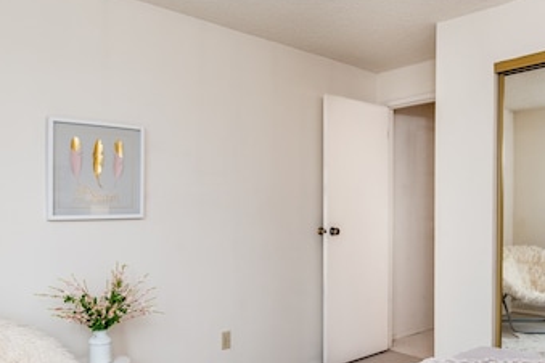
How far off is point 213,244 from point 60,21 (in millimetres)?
1547

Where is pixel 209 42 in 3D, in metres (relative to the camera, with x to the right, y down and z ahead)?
(-0.41, -0.88, 3.42)

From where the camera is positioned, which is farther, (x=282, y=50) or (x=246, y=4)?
(x=282, y=50)

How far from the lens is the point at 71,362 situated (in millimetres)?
2098

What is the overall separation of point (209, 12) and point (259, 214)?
1340 mm

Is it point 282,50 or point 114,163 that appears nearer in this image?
point 114,163

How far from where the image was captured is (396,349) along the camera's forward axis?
4.37 meters

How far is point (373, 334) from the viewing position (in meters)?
4.20

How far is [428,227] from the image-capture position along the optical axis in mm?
5273

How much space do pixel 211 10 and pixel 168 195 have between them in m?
1.15

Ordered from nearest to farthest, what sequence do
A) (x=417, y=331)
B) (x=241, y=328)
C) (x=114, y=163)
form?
(x=114, y=163) < (x=241, y=328) < (x=417, y=331)

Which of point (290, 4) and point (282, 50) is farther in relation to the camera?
point (282, 50)

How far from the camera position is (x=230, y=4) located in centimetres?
313

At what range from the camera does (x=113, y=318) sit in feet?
8.18

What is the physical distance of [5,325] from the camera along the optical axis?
2149 millimetres

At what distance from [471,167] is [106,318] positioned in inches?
91.4

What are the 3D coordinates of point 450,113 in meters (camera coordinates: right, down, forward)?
(1.13, -0.42, 3.35)

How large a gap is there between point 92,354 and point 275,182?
1.80 meters

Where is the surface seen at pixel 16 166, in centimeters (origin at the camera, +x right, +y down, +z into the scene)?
(-128, -7, 253)

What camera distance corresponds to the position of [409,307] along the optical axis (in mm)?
4952

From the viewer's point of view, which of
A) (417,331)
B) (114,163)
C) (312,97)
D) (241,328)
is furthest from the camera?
(417,331)

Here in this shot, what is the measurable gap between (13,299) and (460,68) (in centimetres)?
291

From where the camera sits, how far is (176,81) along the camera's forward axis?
10.6 feet
